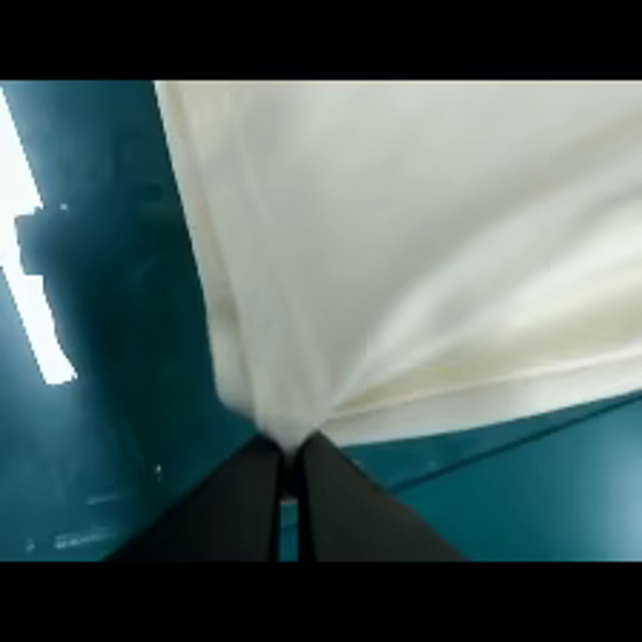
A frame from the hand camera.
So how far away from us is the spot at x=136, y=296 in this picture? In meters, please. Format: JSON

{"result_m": 0.262}

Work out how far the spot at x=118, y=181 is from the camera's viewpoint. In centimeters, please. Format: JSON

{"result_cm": 24.7}

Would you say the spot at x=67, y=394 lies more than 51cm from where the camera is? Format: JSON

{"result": false}

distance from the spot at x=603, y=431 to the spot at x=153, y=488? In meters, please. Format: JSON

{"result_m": 0.220}

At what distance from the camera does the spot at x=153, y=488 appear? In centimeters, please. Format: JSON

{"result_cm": 28.7}

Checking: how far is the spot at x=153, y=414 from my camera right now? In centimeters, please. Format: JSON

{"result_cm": 27.8}

